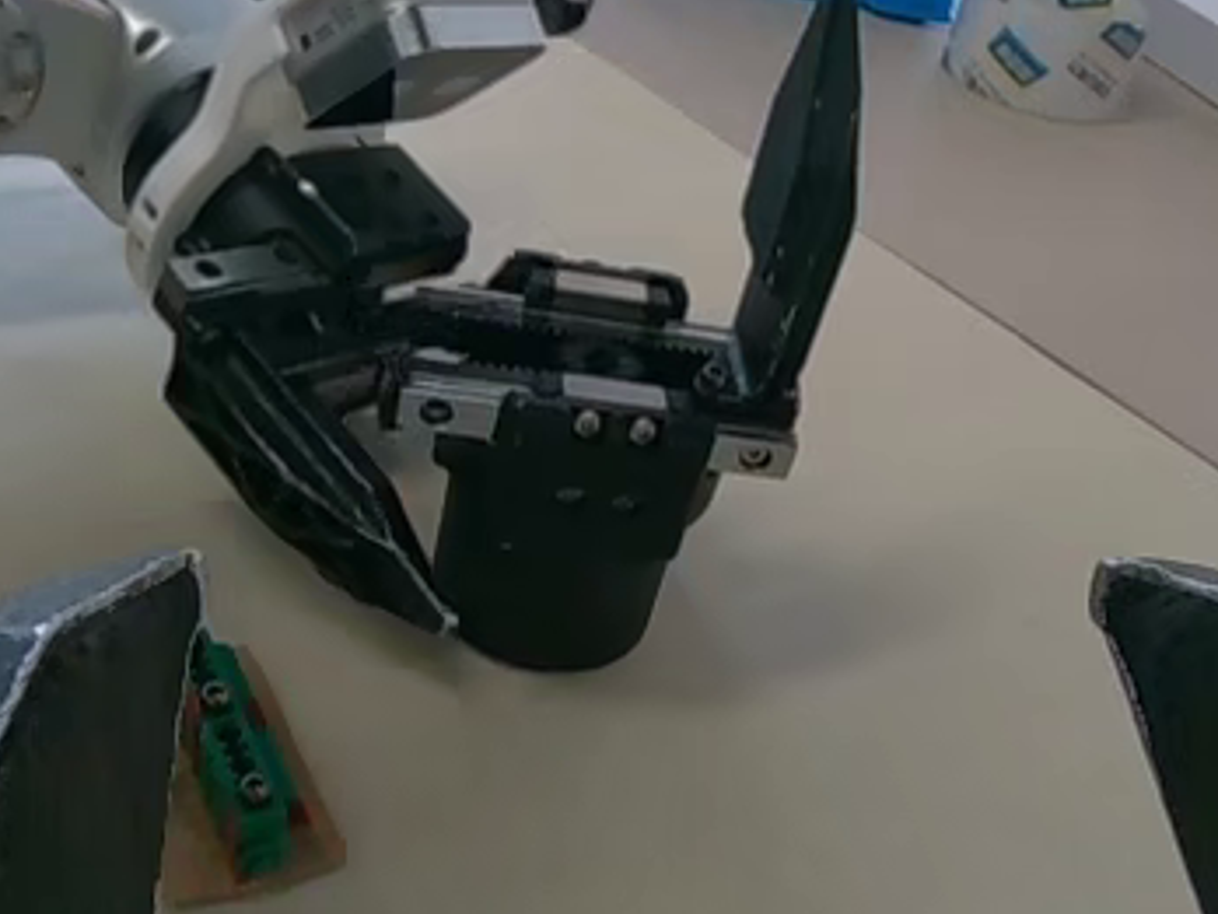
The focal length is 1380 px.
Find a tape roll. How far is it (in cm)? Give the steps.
Pixel: (1048, 40)
Edge pixels: (961, 10), (1137, 69)
Span in the image = sqrt((1137 - 961)^2 + (69 - 10)^2) = 186 px
Real span: about 7.9 cm
Distance from the camera = focal length * real span / span in the image = 1380 * 7.9 / 186 = 58.6 cm
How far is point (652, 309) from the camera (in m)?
0.263
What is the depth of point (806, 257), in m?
0.229
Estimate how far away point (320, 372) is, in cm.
26.6
